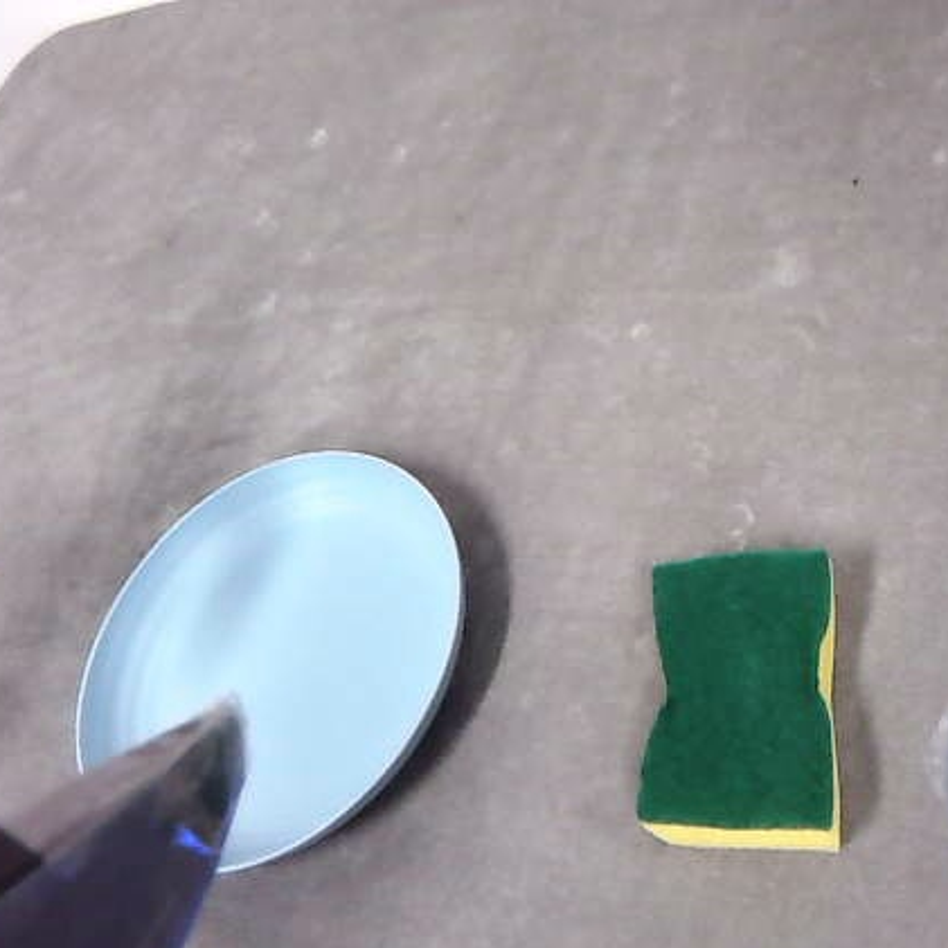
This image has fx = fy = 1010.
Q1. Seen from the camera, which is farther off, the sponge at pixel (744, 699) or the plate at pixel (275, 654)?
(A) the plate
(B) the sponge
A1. A

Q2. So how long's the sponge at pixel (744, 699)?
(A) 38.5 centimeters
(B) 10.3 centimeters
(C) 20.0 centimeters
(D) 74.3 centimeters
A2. B

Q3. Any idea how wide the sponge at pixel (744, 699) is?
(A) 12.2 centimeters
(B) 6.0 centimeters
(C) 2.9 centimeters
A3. B

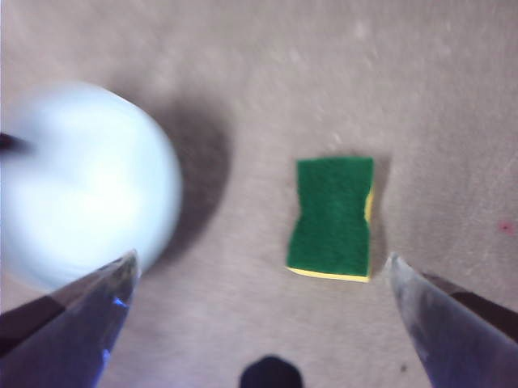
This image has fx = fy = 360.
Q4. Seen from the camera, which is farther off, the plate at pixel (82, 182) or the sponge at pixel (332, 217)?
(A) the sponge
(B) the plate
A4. B

